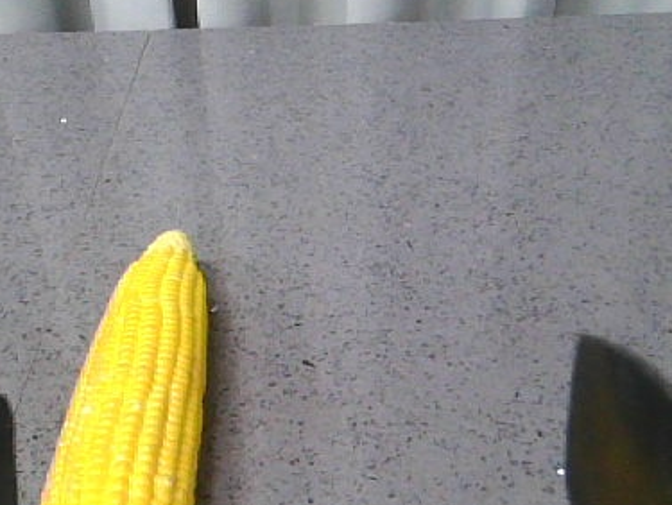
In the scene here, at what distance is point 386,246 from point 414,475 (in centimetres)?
14.1

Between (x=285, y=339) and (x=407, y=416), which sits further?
(x=285, y=339)

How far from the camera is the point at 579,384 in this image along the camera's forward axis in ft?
0.382

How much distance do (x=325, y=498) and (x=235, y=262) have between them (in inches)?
5.78

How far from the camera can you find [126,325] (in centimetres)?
34.7

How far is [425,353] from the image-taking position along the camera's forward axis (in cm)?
39.7

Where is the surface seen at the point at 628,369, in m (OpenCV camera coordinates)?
(0.036, 0.014, 0.113)

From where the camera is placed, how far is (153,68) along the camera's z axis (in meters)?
0.618

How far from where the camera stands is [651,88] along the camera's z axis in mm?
584

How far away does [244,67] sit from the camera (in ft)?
2.028

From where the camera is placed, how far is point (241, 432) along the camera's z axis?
0.362m

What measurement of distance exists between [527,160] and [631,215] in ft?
0.229

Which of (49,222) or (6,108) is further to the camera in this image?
(6,108)

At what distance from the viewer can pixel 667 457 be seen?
94 mm

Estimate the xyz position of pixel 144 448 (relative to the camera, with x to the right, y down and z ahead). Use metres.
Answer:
(-0.065, 0.066, 0.299)

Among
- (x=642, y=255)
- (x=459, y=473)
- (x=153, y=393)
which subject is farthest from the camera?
(x=642, y=255)

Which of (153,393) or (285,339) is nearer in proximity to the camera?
(153,393)

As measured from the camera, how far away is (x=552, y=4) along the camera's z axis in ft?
2.262

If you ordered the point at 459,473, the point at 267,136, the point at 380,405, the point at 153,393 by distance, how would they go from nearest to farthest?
the point at 153,393
the point at 459,473
the point at 380,405
the point at 267,136

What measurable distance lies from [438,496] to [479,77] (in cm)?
33.8

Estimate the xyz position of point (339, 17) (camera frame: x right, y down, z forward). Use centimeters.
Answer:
(0.3, -18.5, 68.5)

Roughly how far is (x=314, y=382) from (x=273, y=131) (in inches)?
8.33

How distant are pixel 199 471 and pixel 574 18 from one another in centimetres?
47.7
